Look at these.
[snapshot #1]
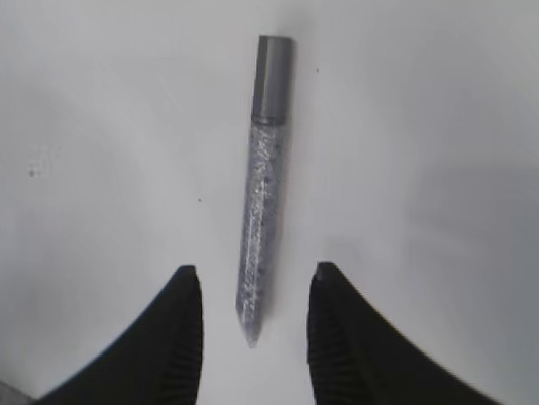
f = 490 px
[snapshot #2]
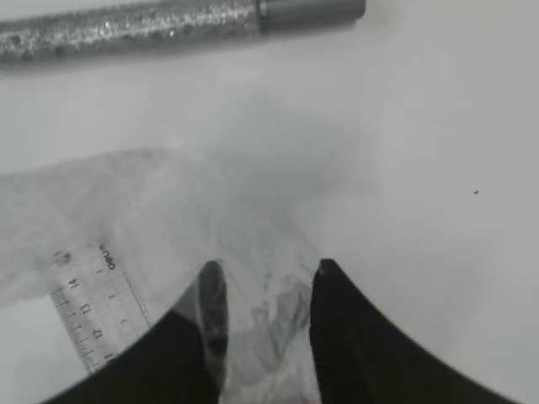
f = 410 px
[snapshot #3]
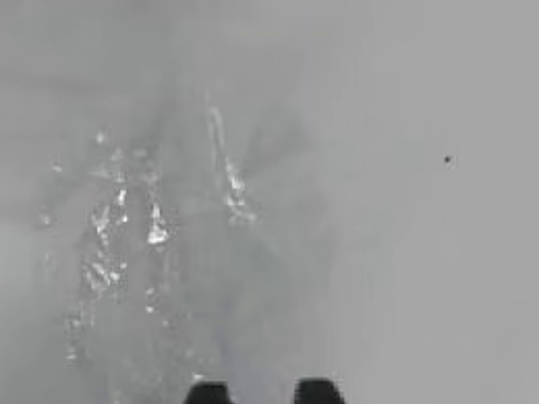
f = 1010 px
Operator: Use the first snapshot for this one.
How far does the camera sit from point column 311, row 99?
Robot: 19.5 centimeters or so.
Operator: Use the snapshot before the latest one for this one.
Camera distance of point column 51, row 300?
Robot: Approximately 15.5 centimeters.
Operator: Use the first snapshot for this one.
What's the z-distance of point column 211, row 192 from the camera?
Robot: 22.0 centimeters.
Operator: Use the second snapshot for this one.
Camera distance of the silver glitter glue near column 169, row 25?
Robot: Close to 12.9 centimeters.
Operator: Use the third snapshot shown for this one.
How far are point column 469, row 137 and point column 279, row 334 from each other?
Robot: roughly 6.0 centimeters
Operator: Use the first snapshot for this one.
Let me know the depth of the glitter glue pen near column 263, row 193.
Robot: Maybe 20.0 centimeters.
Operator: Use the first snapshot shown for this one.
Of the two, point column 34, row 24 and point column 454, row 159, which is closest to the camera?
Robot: Point column 454, row 159, by the look of it.
